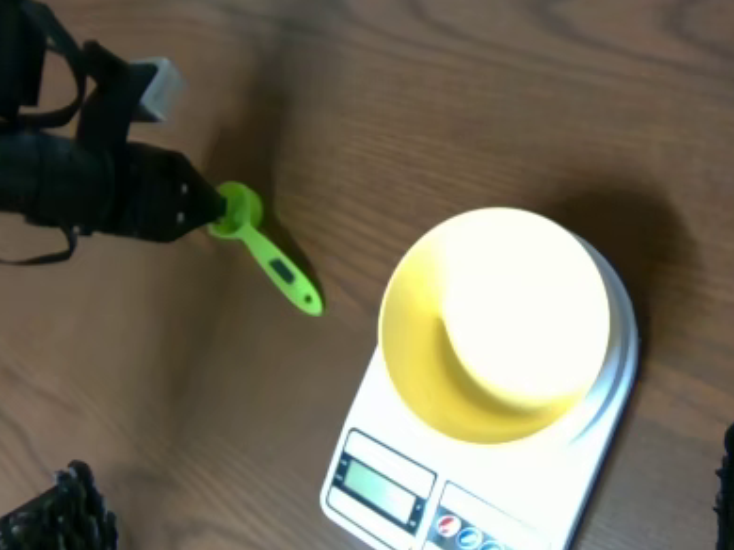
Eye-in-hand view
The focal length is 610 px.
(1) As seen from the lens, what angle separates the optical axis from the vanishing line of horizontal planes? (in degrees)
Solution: roughly 55 degrees
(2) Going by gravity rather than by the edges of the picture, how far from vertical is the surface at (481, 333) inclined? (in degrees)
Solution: roughly 86 degrees
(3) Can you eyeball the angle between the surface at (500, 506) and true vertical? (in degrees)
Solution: roughly 85 degrees
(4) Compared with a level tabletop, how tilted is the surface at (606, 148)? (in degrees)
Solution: roughly 0 degrees
